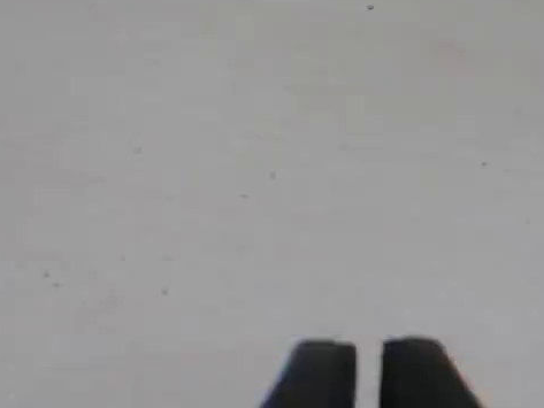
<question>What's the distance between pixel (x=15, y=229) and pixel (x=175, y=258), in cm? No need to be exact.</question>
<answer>Close to 4 centimetres.</answer>
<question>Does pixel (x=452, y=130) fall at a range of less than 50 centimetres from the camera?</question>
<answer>yes</answer>
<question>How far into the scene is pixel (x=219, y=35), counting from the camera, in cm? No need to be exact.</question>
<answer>The camera is 24 centimetres from pixel (x=219, y=35).</answer>
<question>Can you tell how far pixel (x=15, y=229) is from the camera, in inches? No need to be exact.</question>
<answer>Its depth is about 9 inches.</answer>
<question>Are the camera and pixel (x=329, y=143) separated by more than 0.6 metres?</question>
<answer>no</answer>
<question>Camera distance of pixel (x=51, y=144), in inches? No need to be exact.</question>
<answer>I'd estimate 9 inches.</answer>
